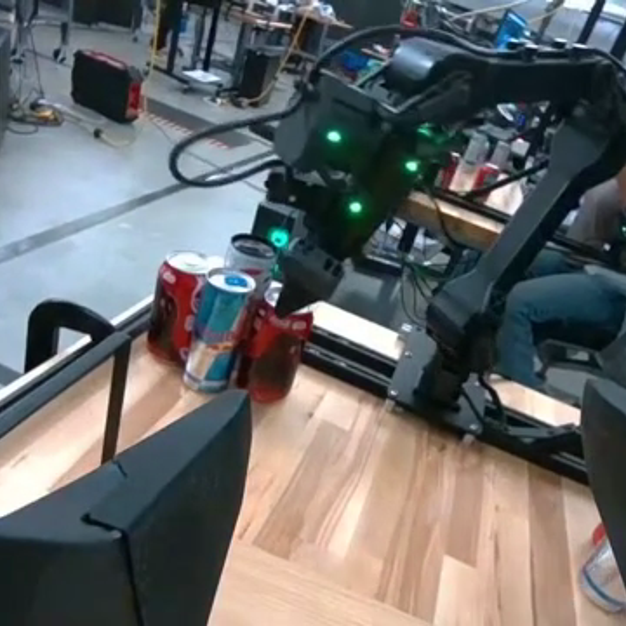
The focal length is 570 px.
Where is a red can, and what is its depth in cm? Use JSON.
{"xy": [183, 270], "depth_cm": 60.6}
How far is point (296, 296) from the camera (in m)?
0.540
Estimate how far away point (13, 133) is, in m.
3.644
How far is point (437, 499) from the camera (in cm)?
60.7
